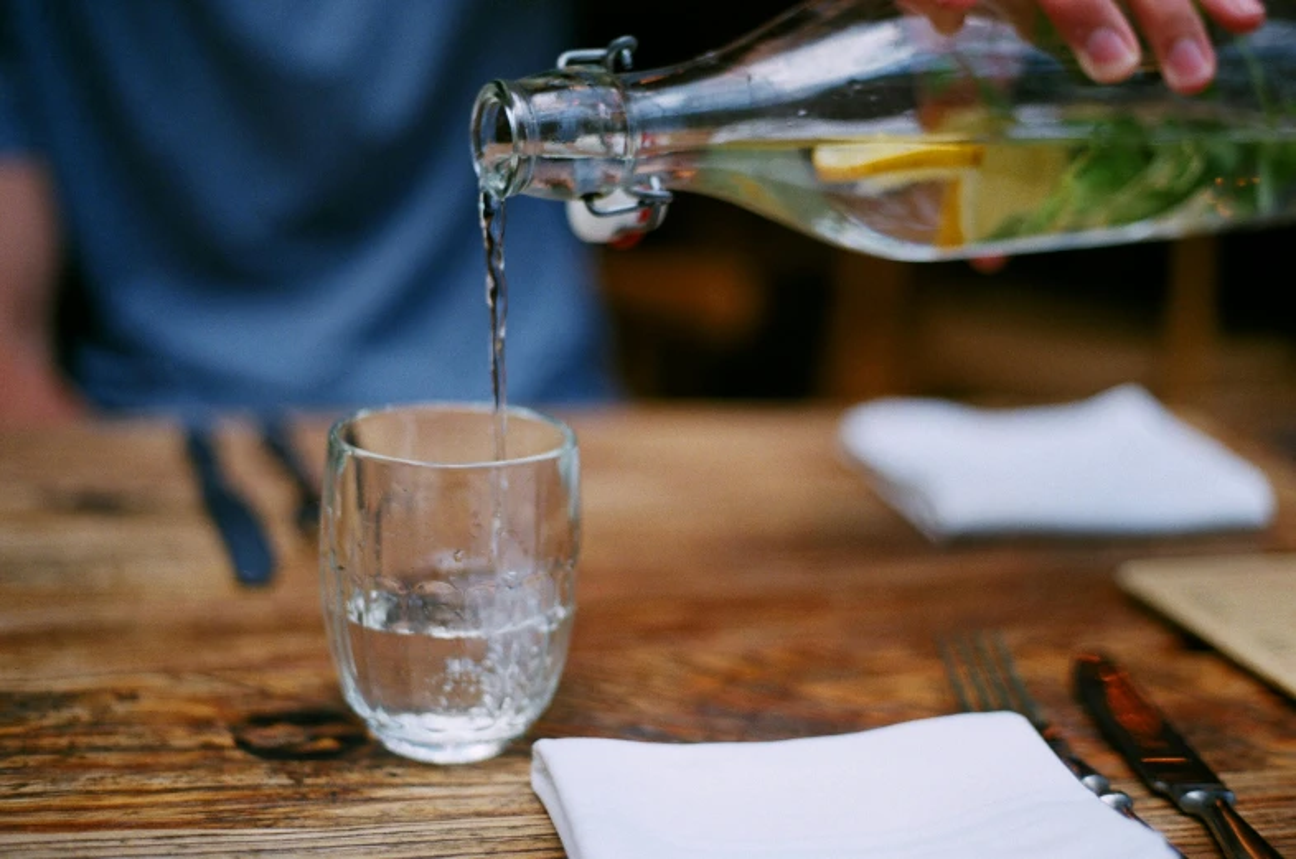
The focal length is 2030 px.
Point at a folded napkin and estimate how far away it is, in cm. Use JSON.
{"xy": [1054, 469], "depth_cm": 75.1}
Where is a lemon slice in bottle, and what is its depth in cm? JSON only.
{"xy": [892, 160], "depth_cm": 61.5}
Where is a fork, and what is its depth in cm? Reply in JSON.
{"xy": [1009, 693], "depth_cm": 57.1}
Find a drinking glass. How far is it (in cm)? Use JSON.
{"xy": [449, 572], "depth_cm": 51.7}
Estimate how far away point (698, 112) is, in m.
0.575
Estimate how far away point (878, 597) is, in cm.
64.9
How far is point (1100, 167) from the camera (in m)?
0.629
